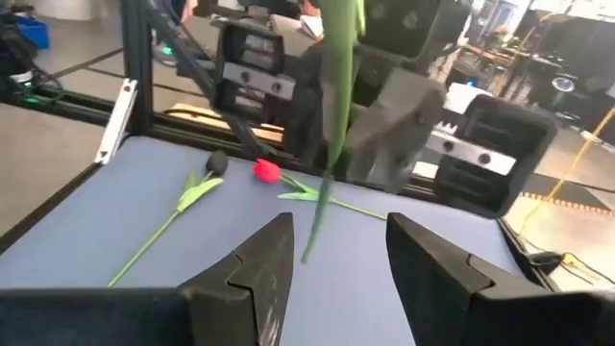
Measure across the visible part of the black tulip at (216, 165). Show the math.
Real size ≈ 4.7 cm
Opposite edges: (213, 175), (221, 151)
Size in the image = sqrt((221 - 213)^2 + (175 - 151)^2) = 25 px
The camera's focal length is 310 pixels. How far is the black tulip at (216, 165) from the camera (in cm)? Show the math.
Depth = focal length * real size / size in the image = 310 * 4.7 / 25 = 58.3 cm
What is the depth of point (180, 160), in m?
0.560
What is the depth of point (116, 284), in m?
0.345
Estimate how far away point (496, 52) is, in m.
3.998
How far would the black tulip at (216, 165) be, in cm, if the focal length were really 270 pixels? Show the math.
Depth = focal length * real size / size in the image = 270 * 4.7 / 25 = 50.8 cm
